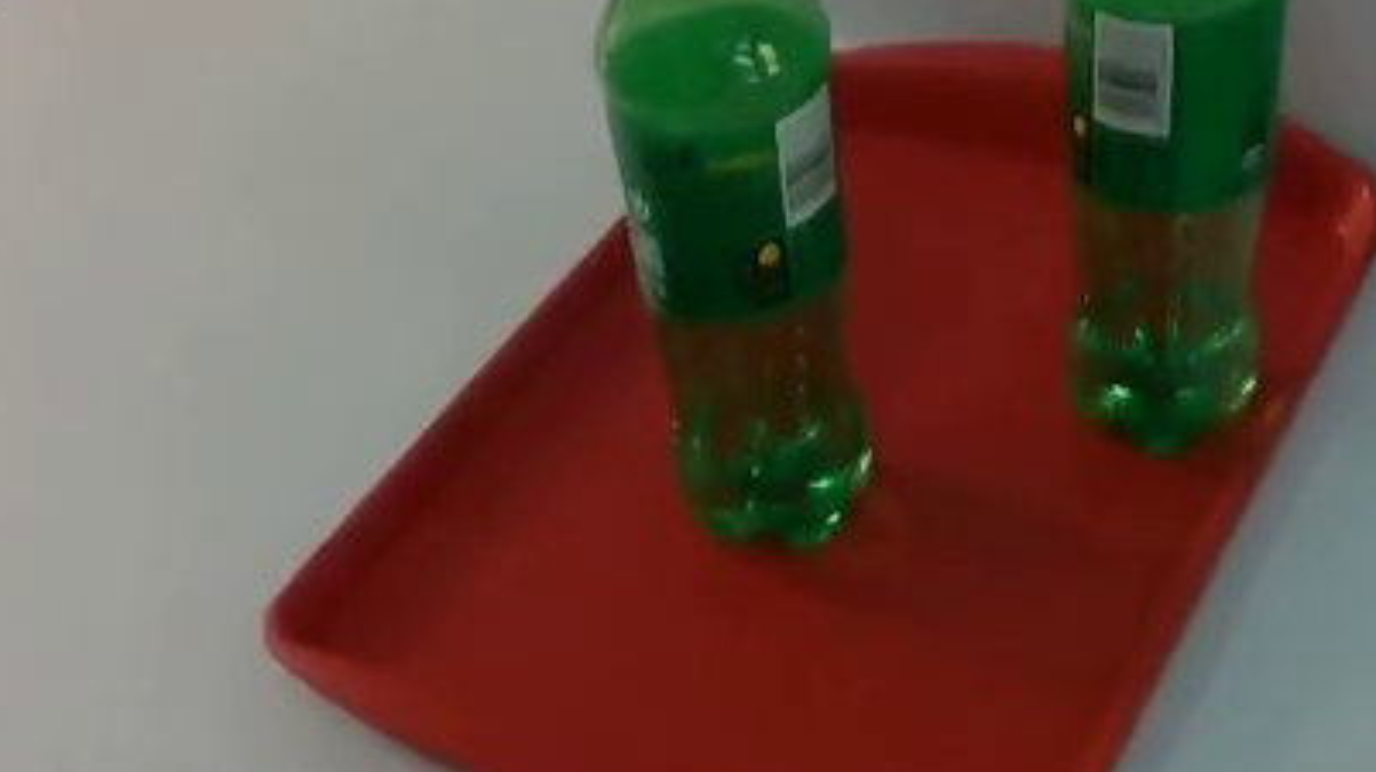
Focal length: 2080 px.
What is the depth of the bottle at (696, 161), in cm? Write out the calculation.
True size ≈ 5.6 cm
Edge pixels: (622, 169), (833, 149)
Size in the image = √((833 - 622)² + (169 - 149)²) = 212 px
Distance = focal length · true size / size in the image = 2080 · 5.6 / 212 = 54.9 cm
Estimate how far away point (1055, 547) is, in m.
0.64
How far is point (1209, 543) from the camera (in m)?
0.62
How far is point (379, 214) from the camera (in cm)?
78.4
